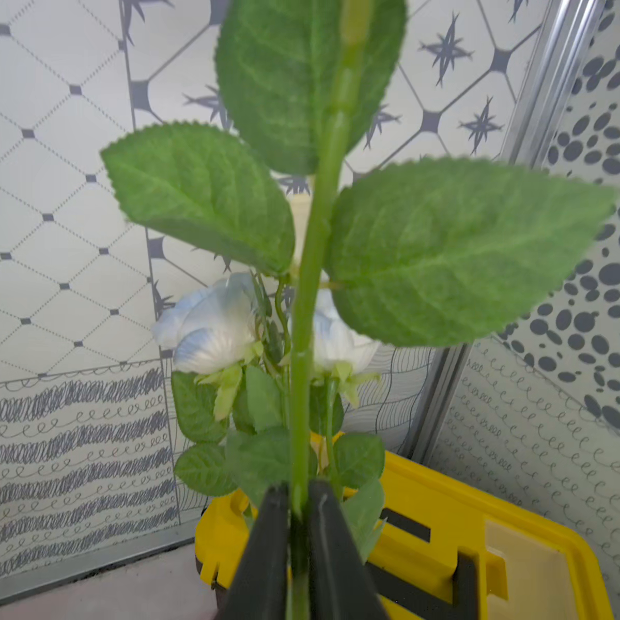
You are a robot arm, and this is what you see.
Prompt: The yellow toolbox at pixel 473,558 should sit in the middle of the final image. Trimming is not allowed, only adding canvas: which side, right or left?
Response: right

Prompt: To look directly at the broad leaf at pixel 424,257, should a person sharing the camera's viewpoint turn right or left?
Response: right

